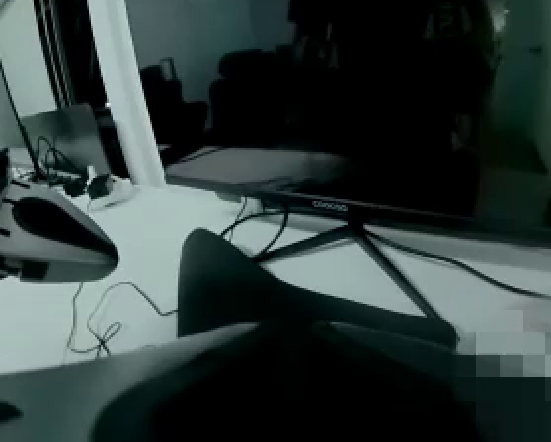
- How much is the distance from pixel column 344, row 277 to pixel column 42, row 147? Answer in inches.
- Roughly 50.7 inches.
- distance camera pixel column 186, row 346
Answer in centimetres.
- The depth is 8.6 centimetres.
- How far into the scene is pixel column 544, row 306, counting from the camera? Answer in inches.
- About 10.9 inches from the camera.
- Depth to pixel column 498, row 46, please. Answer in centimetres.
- Looks like 17.7 centimetres.
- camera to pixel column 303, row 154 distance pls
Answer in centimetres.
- Pixel column 303, row 154 sits about 33.6 centimetres away.
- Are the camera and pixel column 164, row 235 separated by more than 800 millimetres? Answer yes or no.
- no
